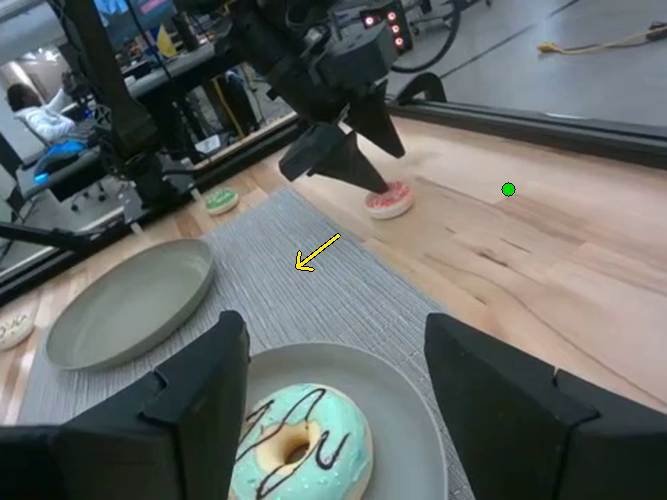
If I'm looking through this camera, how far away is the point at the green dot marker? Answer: 16.4 in
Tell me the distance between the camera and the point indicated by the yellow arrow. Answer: 17.0 in
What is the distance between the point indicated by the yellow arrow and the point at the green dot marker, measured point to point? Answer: 8.0 in
